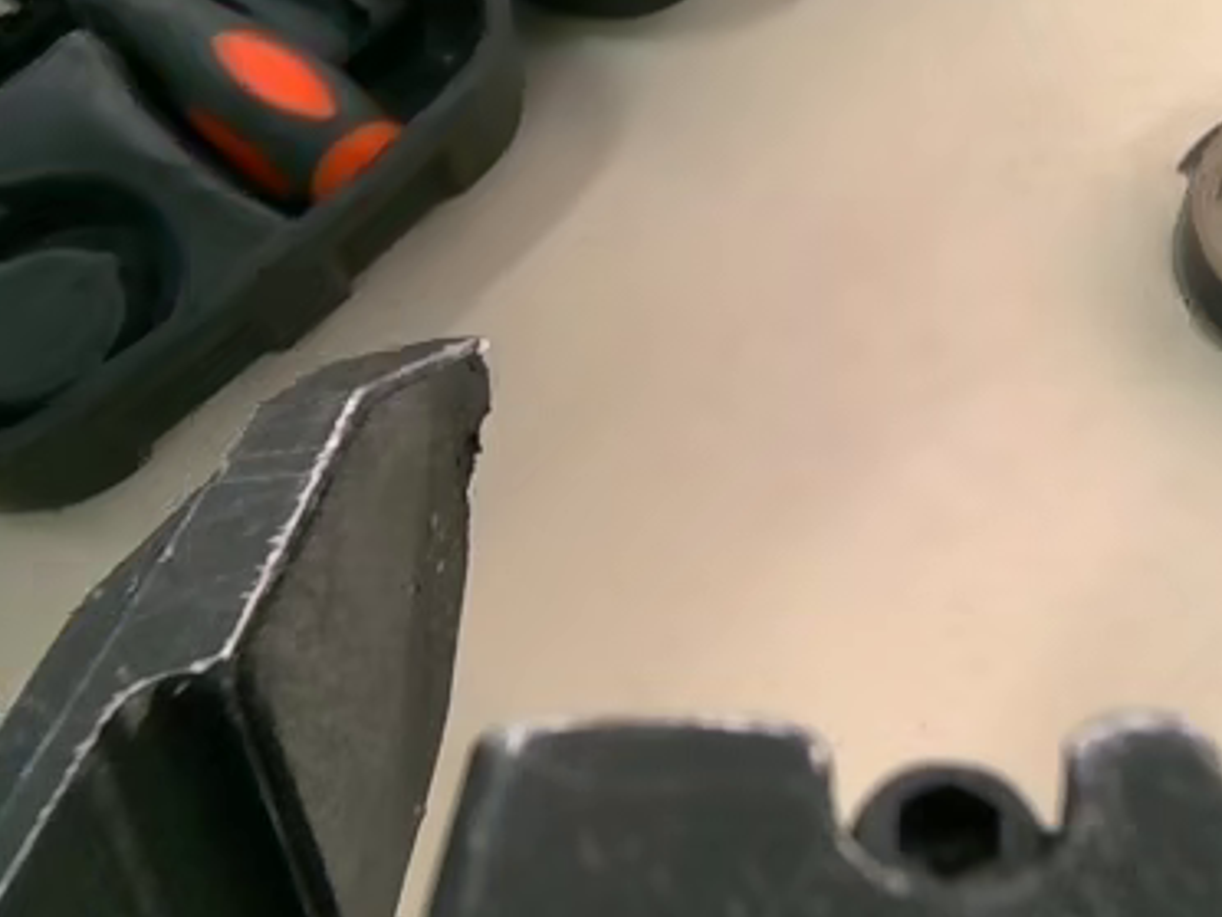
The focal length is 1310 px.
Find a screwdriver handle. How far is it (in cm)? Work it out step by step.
Pixel: (284, 119)
Opposite edges: (174, 114), (256, 24)
Span in pixels = sqrt((256 - 174)^2 + (114 - 24)^2) = 122 px
True span: about 2.3 cm
Depth = focal length * true span / span in pixels = 1310 * 2.3 / 122 = 24.7 cm
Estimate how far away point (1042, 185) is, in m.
0.25
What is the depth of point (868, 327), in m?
0.24
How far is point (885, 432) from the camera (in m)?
0.23
